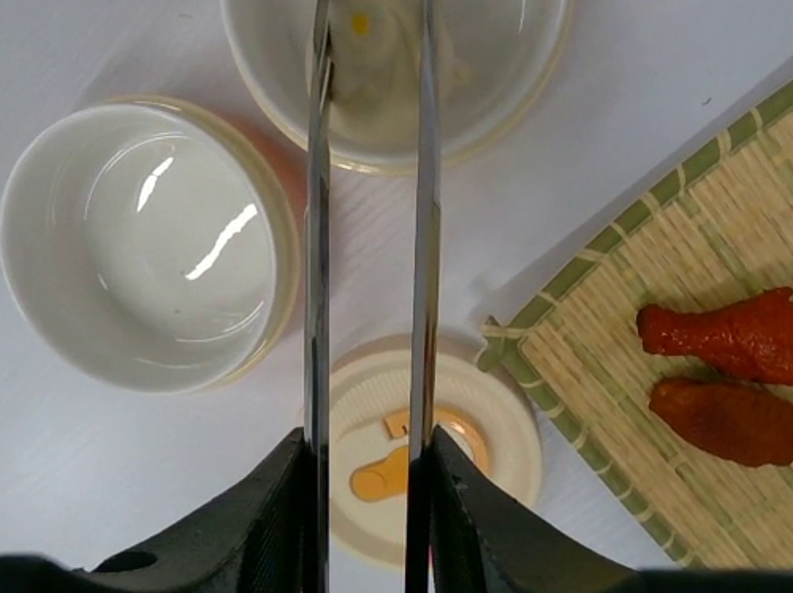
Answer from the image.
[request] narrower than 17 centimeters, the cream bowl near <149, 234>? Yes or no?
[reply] yes
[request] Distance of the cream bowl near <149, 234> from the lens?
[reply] 26.8 centimeters
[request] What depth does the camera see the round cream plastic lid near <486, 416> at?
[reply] 27.2 centimeters
